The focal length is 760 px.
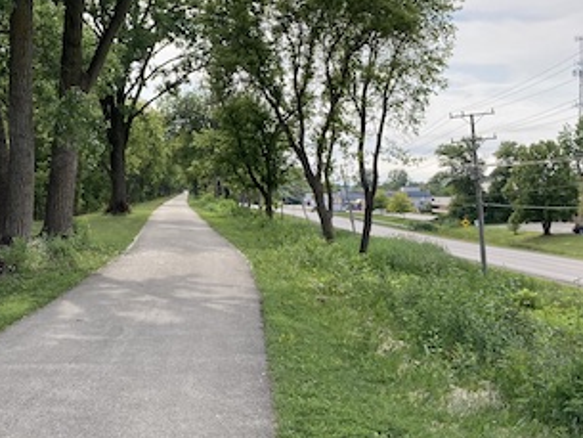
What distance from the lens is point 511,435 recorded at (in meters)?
6.09

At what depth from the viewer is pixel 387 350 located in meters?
9.09

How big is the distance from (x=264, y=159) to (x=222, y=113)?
5251mm

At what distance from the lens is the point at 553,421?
6892mm

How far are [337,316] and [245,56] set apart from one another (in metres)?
18.9

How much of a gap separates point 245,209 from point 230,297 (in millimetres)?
42733

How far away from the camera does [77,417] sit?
593 centimetres

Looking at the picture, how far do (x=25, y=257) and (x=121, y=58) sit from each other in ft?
46.3

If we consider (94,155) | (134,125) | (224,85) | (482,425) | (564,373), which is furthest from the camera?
(134,125)

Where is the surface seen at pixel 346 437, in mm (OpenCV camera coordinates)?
(378, 1554, 5703)

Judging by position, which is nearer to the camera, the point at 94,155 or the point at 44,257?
the point at 44,257

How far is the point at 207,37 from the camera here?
30382 mm

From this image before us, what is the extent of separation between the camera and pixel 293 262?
59.9 feet

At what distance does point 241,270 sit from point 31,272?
183 inches

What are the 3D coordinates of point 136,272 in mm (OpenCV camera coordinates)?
(-3142, 1082, 15291)

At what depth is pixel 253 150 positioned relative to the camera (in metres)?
39.8

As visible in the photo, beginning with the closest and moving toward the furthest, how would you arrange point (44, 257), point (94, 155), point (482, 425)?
point (482, 425)
point (44, 257)
point (94, 155)

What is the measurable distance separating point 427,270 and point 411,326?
1348 centimetres

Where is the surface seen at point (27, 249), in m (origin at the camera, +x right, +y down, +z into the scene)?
(-5.07, 0.60, 14.25)

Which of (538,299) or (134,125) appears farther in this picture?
(134,125)

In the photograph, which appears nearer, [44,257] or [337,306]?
[337,306]

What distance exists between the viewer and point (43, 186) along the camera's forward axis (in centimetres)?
4232

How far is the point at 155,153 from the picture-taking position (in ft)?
216
